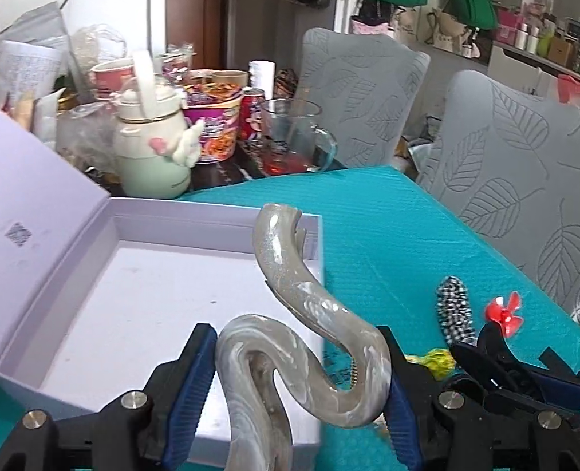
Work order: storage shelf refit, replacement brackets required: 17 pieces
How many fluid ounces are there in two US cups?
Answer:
There are 16 US fluid ounces in two US cups.
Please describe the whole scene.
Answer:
A robot gripper with silvery, curved fingers is held over a table covered with a teal cloth, where a pale open box and a few small items lie. Behind it are a cluttered group of cups and containers, and chairs with grey covers in a leaf pattern.
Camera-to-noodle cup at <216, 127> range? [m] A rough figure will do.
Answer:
Depth: 0.51 meters.
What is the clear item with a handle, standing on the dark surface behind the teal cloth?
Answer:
It is a clear mug or jug with a handle.
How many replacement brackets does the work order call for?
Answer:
The work order calls for 17 pieces.
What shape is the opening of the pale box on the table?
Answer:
Rectangular.
